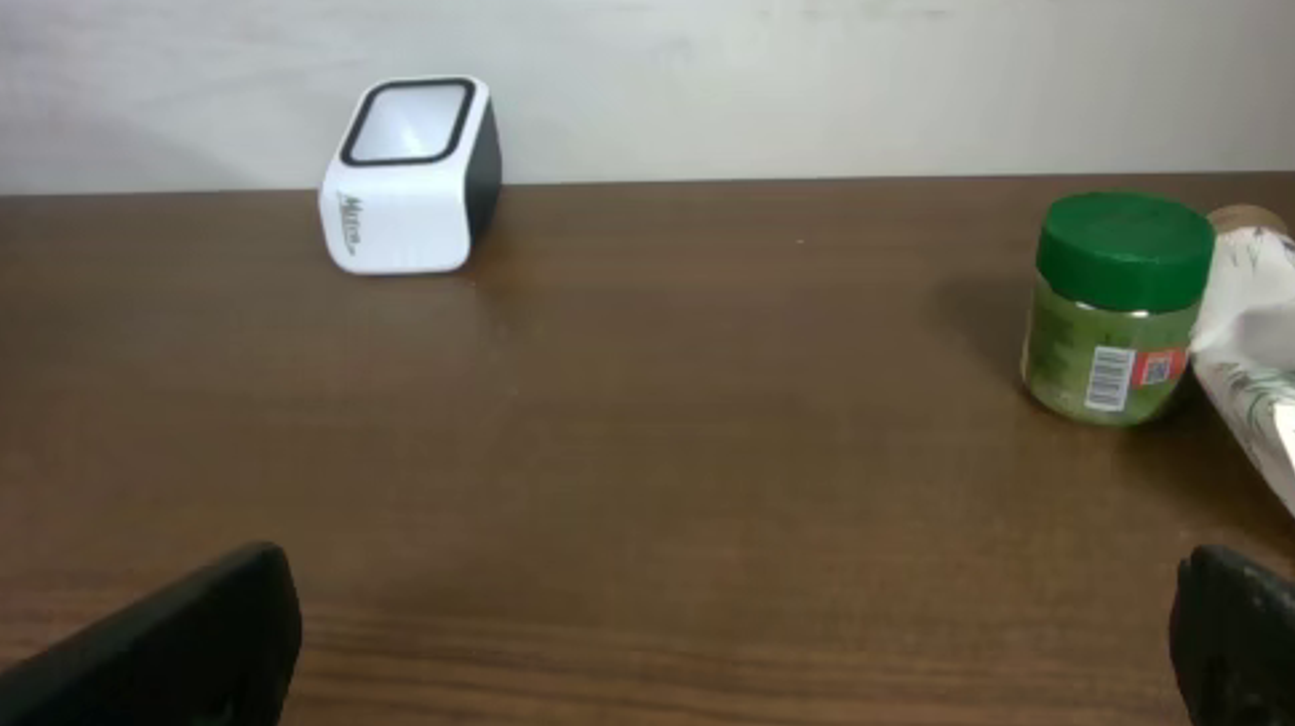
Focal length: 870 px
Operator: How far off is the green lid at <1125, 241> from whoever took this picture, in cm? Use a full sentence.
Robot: The green lid at <1125, 241> appears at a camera distance of 33.5 centimetres.
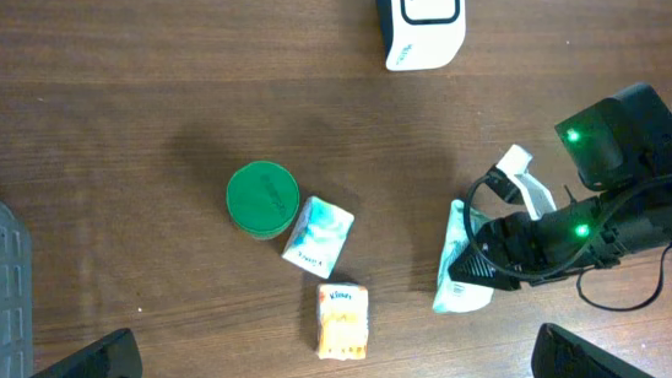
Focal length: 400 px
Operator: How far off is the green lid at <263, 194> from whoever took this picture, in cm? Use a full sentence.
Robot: The green lid at <263, 194> appears at a camera distance of 36.3 centimetres.
